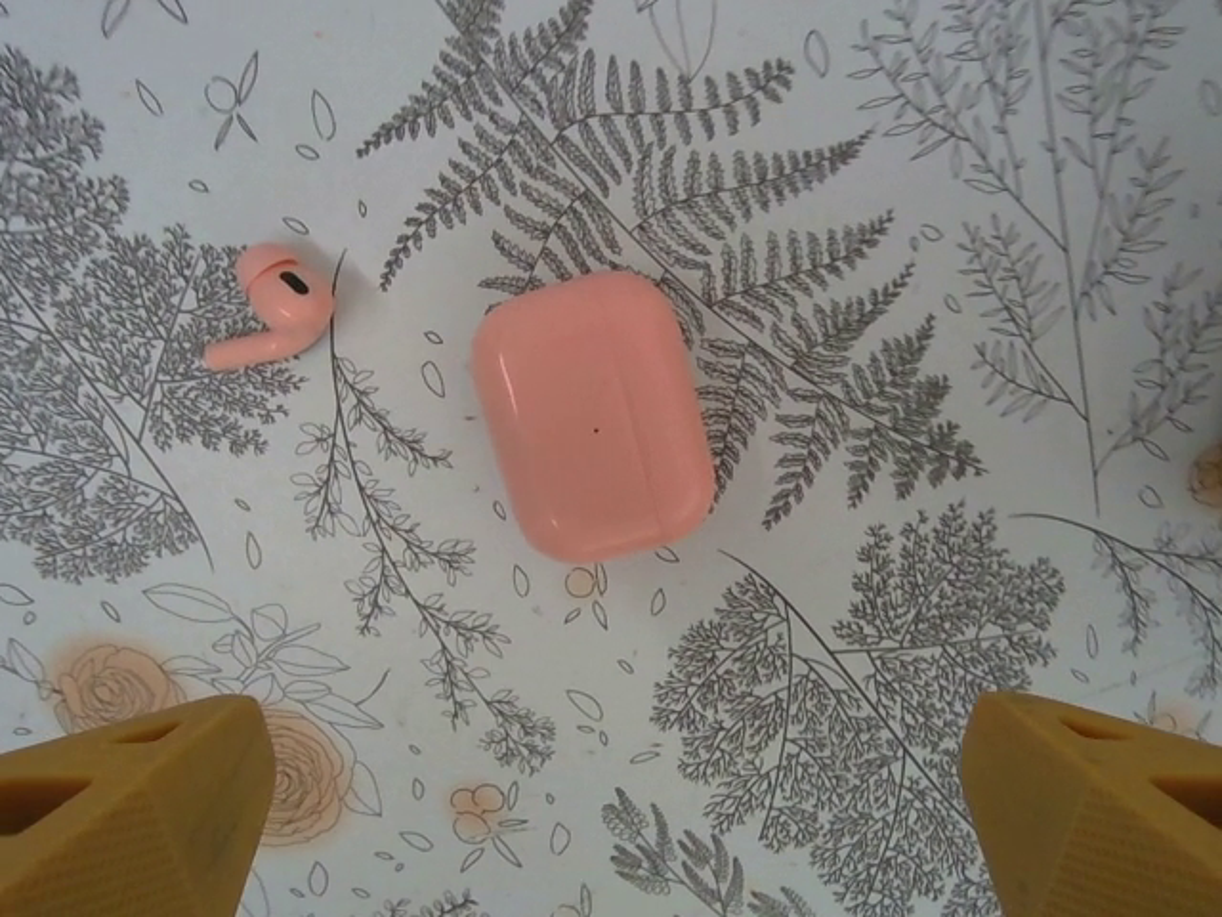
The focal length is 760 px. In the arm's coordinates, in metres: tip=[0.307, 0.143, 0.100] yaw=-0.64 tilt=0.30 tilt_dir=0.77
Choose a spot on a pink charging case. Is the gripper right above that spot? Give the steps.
Pink charging case: pixel (589, 413)
Spot straight below the gripper: (600, 563)
Gap right in the picture ≈ -0.002 m
Gap up in the picture ≈ 0.032 m
Picture right, in the arm's axes = (cos(yaw), sin(yaw)) = (cos(-0.64), sin(-0.64)) = (0.802, -0.597)
Picture up, in the arm's axes = (-sin(yaw), cos(yaw)) = (0.597, 0.802)
Move = gap right × picture right + gap up × picture up = -0.002 × (0.802, -0.597) + 0.032 × (0.597, 0.802) = (0.017, 0.027) m
New position = tip + move = (0.307, 0.143) + (0.017, 0.027) = (0.324, 0.170) m
Length of the move = √(0.017² + 0.027²) = 0.032 m
Lined up (within 0.02 m)? 0.032 ≥ 0.02, so no
